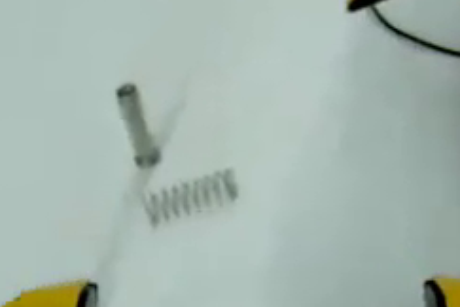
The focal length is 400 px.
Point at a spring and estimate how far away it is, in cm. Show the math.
Pixel: (203, 194)
Opposite edges: (147, 210), (236, 184)
Size in pixels = sqrt((236 - 147)^2 + (210 - 184)^2) = 93 px
Actual size ≈ 5.2 cm
Depth = focal length * actual size / size in pixels = 400 * 5.2 / 93 = 22.4 cm
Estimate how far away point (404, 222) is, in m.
0.206
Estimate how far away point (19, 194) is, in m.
0.213
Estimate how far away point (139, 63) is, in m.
0.295
